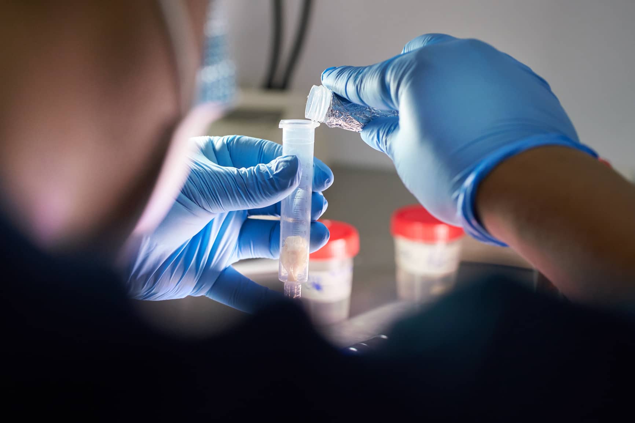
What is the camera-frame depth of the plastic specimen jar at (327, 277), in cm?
69.6
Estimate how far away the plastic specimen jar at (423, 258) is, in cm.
72.2
